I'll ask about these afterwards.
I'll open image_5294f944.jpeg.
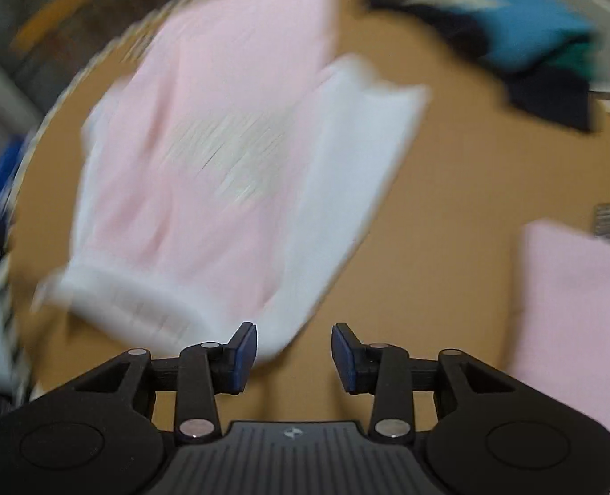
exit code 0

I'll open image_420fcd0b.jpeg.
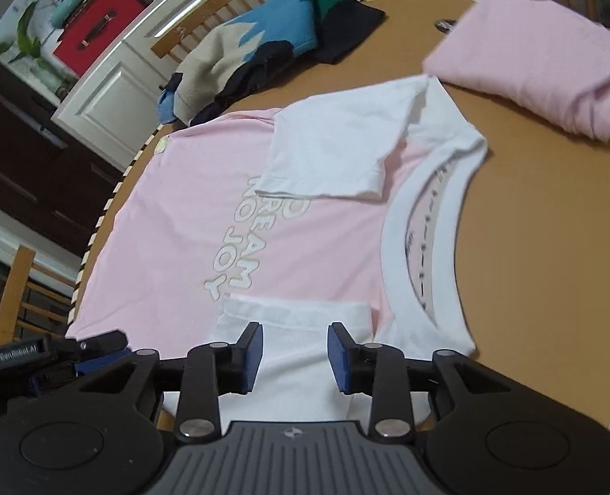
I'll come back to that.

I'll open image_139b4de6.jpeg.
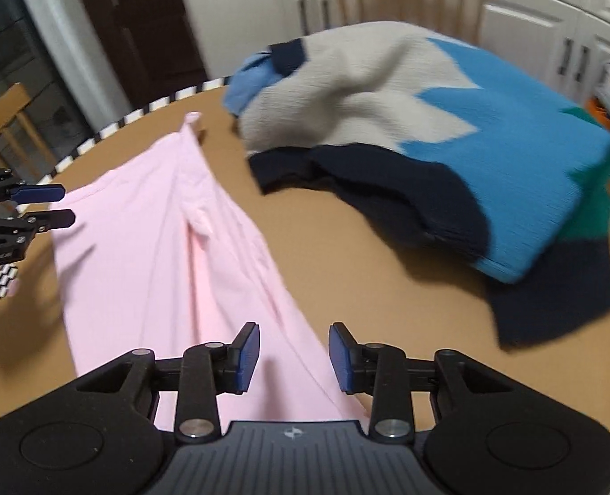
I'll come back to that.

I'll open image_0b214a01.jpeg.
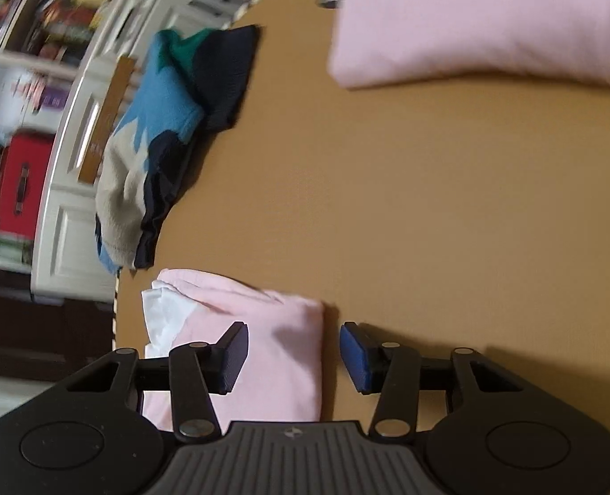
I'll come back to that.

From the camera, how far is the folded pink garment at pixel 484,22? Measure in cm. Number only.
9.9
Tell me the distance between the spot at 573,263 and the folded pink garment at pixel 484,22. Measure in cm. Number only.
10.2
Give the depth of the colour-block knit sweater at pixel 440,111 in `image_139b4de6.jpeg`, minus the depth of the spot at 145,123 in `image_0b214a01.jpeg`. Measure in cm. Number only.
-10.7
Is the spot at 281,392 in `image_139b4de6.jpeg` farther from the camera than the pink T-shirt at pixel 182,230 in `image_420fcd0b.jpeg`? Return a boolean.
False
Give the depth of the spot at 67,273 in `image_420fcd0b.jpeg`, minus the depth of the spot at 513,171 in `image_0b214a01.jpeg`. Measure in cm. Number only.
176.5
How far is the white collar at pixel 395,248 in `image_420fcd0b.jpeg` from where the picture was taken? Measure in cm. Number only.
22.5
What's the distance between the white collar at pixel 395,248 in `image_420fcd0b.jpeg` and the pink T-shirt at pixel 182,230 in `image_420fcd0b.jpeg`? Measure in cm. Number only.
27.1
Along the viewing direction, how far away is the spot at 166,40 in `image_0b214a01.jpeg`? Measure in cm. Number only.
31.6
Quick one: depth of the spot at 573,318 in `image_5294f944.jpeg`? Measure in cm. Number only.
17.3
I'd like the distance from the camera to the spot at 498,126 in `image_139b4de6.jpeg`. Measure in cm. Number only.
22.0
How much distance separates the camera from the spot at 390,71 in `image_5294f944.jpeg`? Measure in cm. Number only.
31.6
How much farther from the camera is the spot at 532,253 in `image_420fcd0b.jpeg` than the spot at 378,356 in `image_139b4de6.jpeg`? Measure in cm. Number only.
8.2
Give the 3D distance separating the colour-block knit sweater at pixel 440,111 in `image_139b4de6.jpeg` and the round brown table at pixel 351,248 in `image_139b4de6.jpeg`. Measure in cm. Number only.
14.8
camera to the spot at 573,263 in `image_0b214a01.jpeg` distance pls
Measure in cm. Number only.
9.1
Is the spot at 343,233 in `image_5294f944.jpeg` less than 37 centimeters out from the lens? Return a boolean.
True
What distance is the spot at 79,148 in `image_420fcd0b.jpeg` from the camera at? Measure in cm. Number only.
155.1
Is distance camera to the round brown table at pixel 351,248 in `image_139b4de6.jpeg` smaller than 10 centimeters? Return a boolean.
False
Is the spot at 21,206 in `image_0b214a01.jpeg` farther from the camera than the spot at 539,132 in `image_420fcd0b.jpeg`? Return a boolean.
True
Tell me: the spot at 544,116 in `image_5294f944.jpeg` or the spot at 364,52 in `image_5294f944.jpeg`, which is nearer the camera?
spot at 544,116 in `image_5294f944.jpeg`
